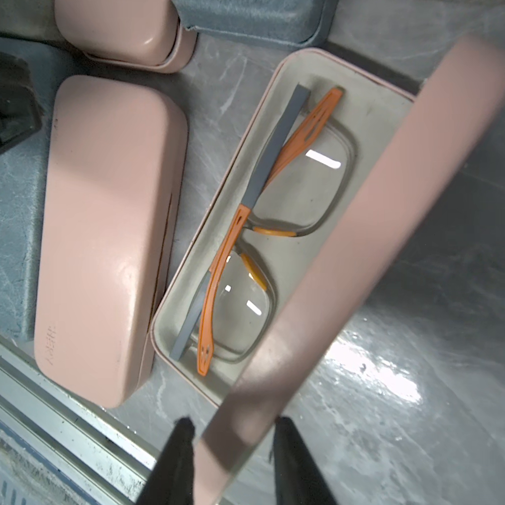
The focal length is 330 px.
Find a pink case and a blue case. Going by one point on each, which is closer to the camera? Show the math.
Pink case: pixel (121, 130), depth ≈ 16.2 cm
Blue case: pixel (263, 1), depth ≈ 12.7 cm
Depths: 12.7 < 16.2
Closer to the camera: blue case
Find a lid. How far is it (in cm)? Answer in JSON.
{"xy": [117, 18], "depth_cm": 15.6}
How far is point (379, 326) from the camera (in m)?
0.16
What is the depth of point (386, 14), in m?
0.14
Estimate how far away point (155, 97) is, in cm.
15.6
